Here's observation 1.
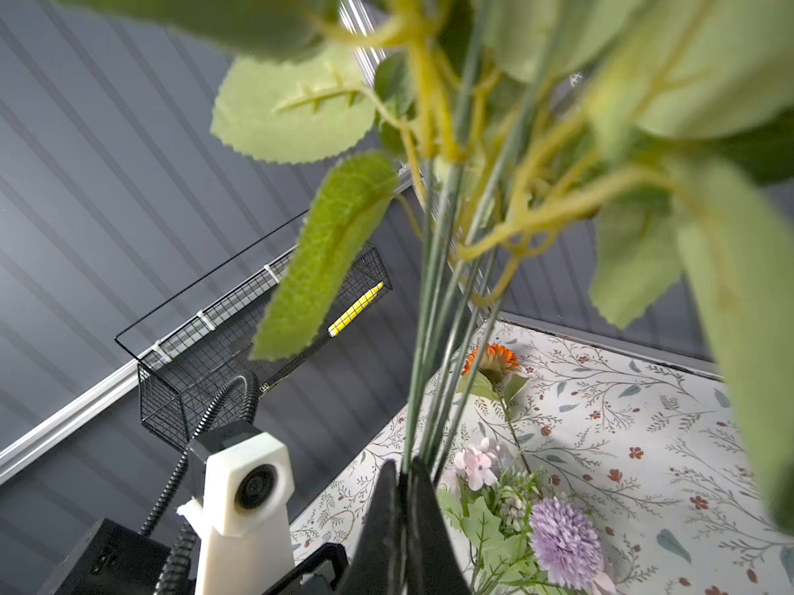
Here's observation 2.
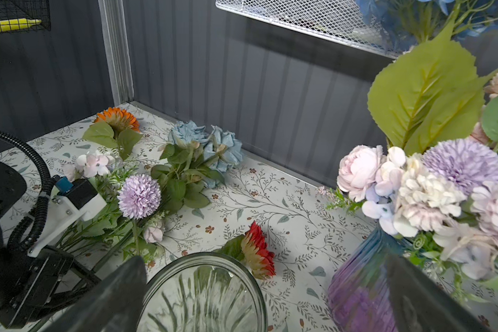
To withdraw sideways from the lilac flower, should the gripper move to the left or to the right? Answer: right
